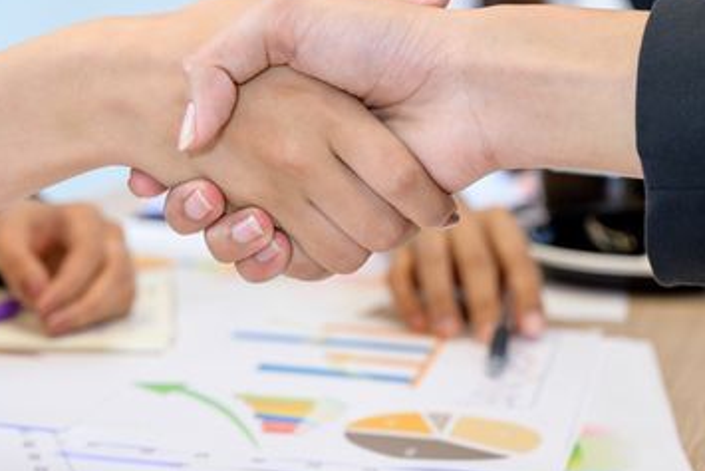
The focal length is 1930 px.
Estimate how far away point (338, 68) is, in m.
1.172
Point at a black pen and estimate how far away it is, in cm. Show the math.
Position in the image: (499, 344)
Opposite edges: (493, 376), (507, 305)
Apparent size = sqrt((507 - 493)^2 + (376 - 305)^2) = 72 px
Physical size ≈ 4.5 cm
Distance = focal length * physical size / apparent size = 1930 * 4.5 / 72 = 120.6 cm
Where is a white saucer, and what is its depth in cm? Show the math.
Position in the image: (592, 263)
Opposite edges: (531, 253), (654, 277)
Apparent size = sqrt((654 - 531)^2 + (277 - 253)^2) = 125 px
Physical size ≈ 8.8 cm
Distance = focal length * physical size / apparent size = 1930 * 8.8 / 125 = 135.9 cm
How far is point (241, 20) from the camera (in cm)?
114.3
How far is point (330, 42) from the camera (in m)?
1.160
